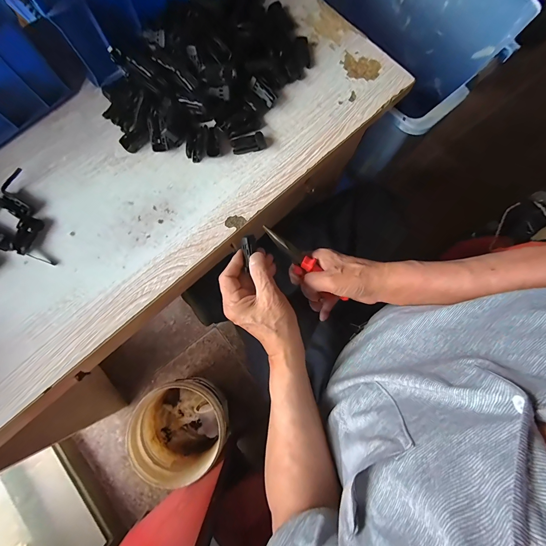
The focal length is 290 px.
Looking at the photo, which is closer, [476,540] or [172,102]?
[476,540]

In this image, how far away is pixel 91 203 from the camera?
0.378m

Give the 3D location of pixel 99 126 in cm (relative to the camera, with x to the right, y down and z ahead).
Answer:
(-24.2, -20.4, 39.9)

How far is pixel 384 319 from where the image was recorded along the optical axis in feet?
1.213

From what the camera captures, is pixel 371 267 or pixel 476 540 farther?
pixel 371 267

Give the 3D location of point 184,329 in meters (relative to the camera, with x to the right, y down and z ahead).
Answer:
(-0.337, 0.216, 1.095)

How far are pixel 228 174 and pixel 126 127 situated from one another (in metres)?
0.153

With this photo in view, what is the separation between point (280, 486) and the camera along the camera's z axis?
0.326 m

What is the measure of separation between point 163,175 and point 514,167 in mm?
2015

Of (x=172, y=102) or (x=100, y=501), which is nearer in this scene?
(x=172, y=102)

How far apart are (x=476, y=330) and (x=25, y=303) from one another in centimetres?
50.6

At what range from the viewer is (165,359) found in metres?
1.068

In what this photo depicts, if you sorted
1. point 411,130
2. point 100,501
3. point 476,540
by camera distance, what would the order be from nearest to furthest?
point 476,540, point 411,130, point 100,501

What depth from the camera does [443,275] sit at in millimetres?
335

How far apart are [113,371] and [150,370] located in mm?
127

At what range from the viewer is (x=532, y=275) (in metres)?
0.304

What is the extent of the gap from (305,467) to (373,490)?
10.4 cm

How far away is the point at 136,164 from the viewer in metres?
0.392

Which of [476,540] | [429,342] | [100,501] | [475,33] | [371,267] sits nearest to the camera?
[476,540]

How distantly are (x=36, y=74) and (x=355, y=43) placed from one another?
0.438 metres

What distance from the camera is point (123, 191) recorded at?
0.384 meters

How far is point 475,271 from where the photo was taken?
327mm

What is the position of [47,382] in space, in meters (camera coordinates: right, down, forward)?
(-0.262, 0.127, 0.334)
